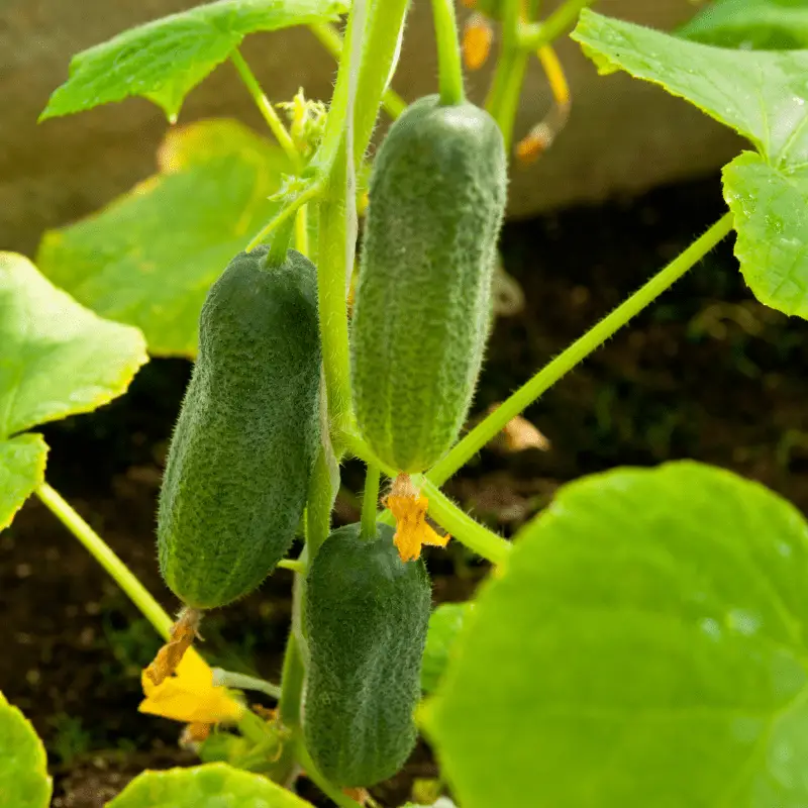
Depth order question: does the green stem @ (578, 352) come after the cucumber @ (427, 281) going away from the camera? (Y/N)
Y
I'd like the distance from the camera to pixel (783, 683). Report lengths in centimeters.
40.8 cm
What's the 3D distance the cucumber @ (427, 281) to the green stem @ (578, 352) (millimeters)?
114 mm
